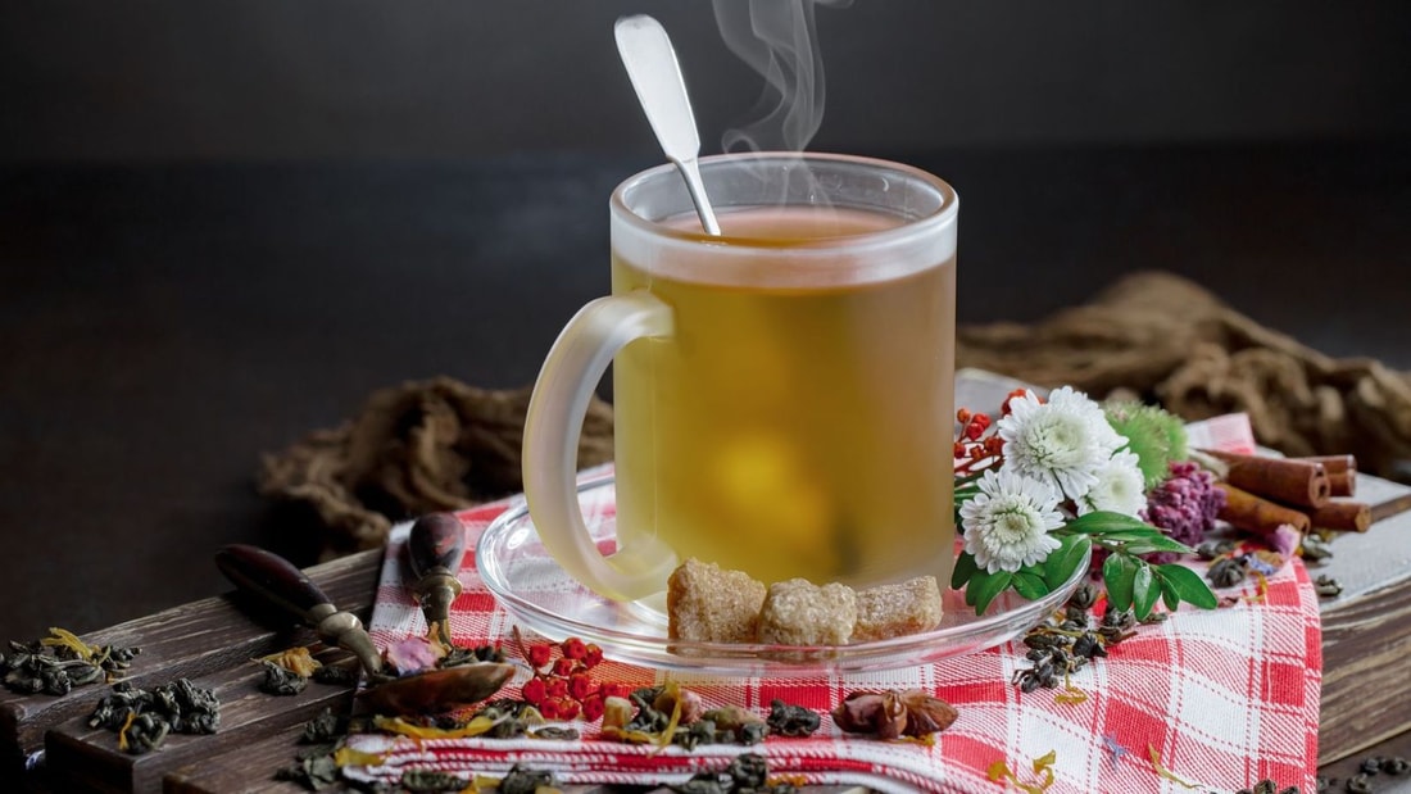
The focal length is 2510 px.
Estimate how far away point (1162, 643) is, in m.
0.61
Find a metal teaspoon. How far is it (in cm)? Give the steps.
Location: (666, 101)
Endpoints: (633, 17), (715, 235)
Apparent size = sqrt((715 - 633)^2 + (235 - 17)^2) = 233 px
Real size ≈ 5.6 cm
Depth = focal length * real size / apparent size = 2510 * 5.6 / 233 = 60.3 cm
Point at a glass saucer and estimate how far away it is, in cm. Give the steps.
Location: (645, 621)
Endpoints: (480, 575), (1052, 612)
Apparent size = sqrt((1052 - 480)^2 + (612 - 575)^2) = 573 px
Real size ≈ 13.4 cm
Depth = focal length * real size / apparent size = 2510 * 13.4 / 573 = 58.7 cm
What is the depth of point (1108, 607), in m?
0.63
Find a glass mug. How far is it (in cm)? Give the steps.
Location: (765, 377)
Endpoints: (612, 597), (908, 169)
Apparent size = sqrt((908 - 612)^2 + (597 - 169)^2) = 520 px
Real size ≈ 12.3 cm
Depth = focal length * real size / apparent size = 2510 * 12.3 / 520 = 59.4 cm
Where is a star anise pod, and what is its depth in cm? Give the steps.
Location: (893, 713)
Endpoints: (833, 712), (957, 713)
Apparent size = sqrt((957 - 833)^2 + (713 - 712)^2) = 124 px
Real size ≈ 2.8 cm
Depth = focal length * real size / apparent size = 2510 * 2.8 / 124 = 56.7 cm
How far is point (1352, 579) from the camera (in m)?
0.67
